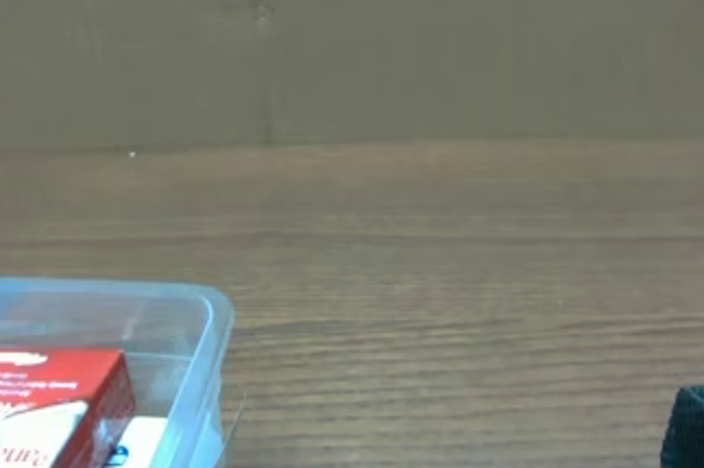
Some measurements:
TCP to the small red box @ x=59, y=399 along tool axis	13.0 cm
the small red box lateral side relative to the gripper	Left
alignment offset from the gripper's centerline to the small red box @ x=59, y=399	Left 9.7 cm and down 11.7 cm
